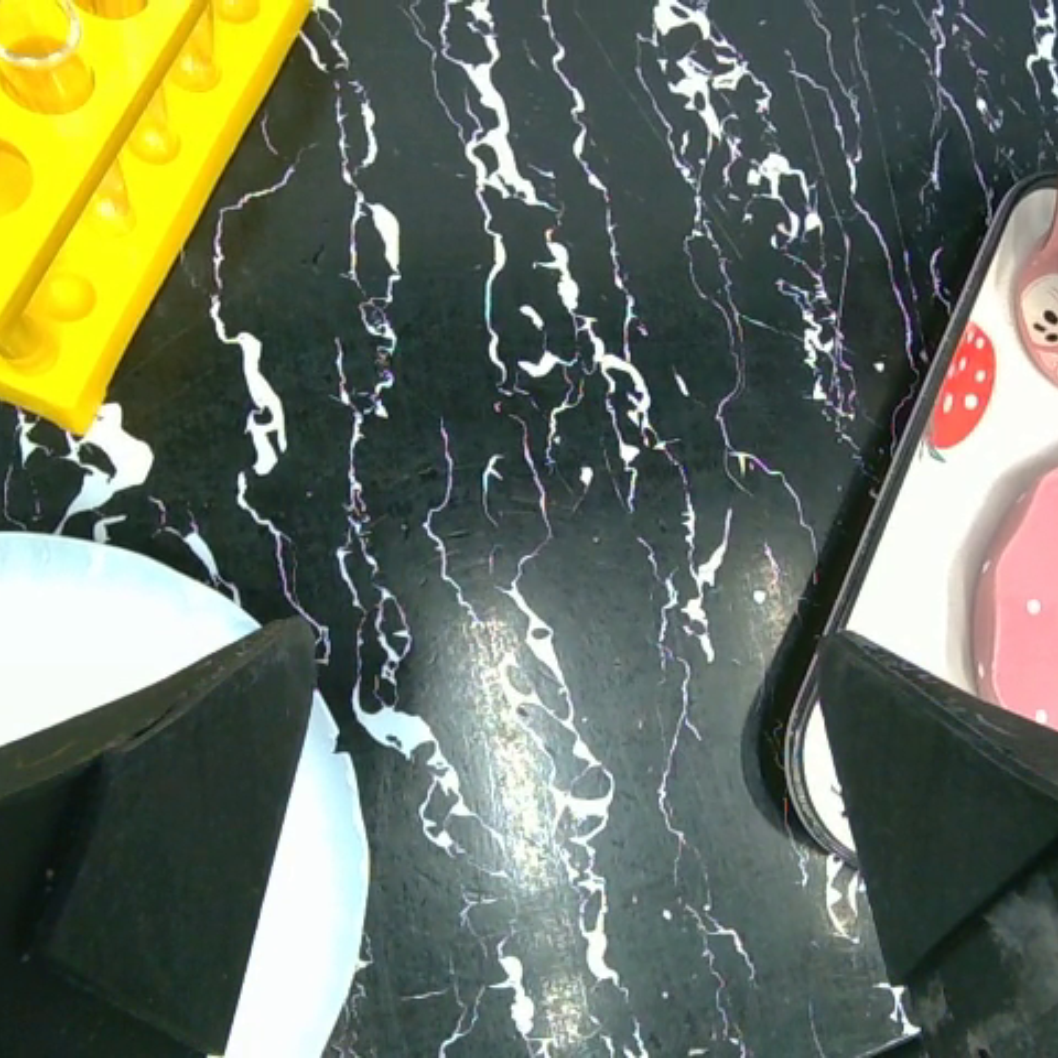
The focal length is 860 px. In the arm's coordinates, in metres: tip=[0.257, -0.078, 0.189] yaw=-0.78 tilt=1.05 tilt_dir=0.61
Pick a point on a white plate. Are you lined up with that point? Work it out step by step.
White plate: pixel (7, 633)
Spot straight below the gripper: (423, 661)
Offset right in the picture ≈ -0.127 m
Offset up in the picture ≈ 0.005 m
Picture right, in the arm's axes = (cos(yaw), sin(yaw)) = (cos(-0.78), sin(-0.78)) = (0.711, -0.703)
Picture up, in the arm's axes = (-sin(yaw), cos(yaw)) = (0.703, 0.711)
Move = offset right · picture right + offset up · picture up = -0.127 · (0.711, -0.703) + 0.005 · (0.703, 0.711) = (-0.087, 0.093) m
Target = tip + move = (0.257, -0.078) + (-0.087, 0.093) = (0.170, 0.015) m
Length of the move = √((-0.087)² + 0.093²) = 0.127 m
Lined up (within 0.02 m)? 0.127 ≥ 0.02, so no
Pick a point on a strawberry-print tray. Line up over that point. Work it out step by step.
Strawberry-print tray: pixel (990, 428)
Spot straight below the gripper: (423, 661)
Offset right in the picture ≈ 0.264 m
Offset up in the picture ≈ 0.115 m
Picture right, in the arm's axes = (cos(yaw), sin(yaw)) = (cos(-0.78), sin(-0.78)) = (0.711, -0.703)
Picture up, in the arm's axes = (-sin(yaw), cos(yaw)) = (0.703, 0.711)
Move = offset right · picture right + offset up · picture up = 0.264 · (0.711, -0.703) + 0.115 · (0.703, 0.711) = (0.269, -0.104) m
Target = tip + move = (0.257, -0.078) + (0.269, -0.104) = (0.526, -0.182) m
Length of the move = √(0.269² + (-0.104)²) = 0.288 m
Lined up before moving (within 0.02 m)? 0.288 ≥ 0.02, so no
